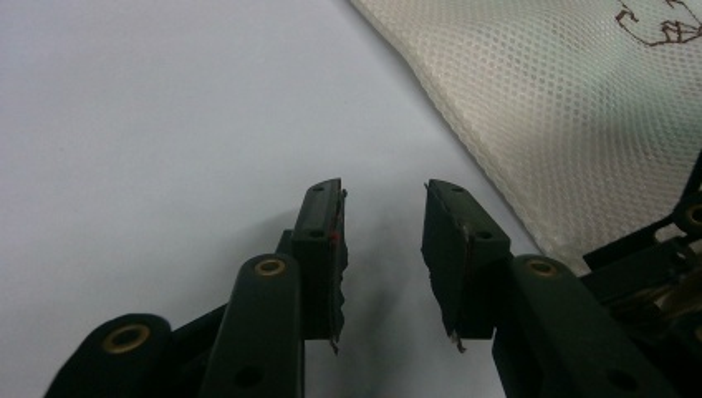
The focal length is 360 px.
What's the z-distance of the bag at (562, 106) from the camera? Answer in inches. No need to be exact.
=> 6 in
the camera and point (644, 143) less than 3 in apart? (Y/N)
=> N
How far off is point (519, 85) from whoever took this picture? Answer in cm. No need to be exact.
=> 17 cm
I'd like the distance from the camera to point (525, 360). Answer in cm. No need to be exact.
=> 6 cm
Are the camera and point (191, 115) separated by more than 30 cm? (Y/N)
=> N
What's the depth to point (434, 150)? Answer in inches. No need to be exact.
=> 6 in
